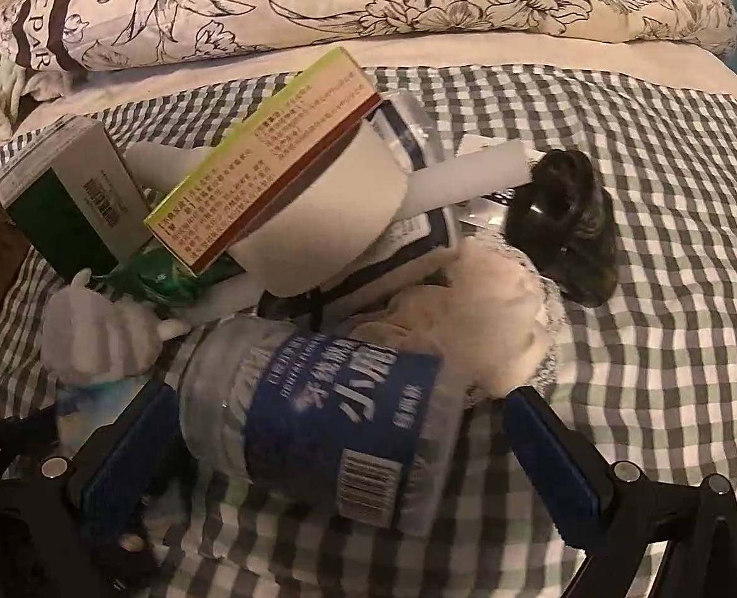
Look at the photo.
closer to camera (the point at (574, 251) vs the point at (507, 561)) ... point at (507, 561)
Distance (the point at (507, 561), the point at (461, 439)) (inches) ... 2.2
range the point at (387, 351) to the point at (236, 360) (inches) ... 1.9
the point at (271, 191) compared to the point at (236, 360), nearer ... point at (236, 360)
